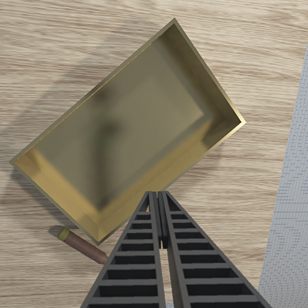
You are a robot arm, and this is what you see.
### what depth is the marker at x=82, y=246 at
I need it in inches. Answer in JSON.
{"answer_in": 12.4}

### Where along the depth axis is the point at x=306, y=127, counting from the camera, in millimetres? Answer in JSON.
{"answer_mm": 1232}

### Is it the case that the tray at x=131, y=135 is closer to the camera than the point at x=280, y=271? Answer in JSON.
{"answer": true}

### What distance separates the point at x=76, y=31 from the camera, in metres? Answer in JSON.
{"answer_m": 0.272}

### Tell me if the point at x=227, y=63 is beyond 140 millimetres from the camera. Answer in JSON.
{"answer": true}

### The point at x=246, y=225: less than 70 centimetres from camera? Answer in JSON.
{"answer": true}

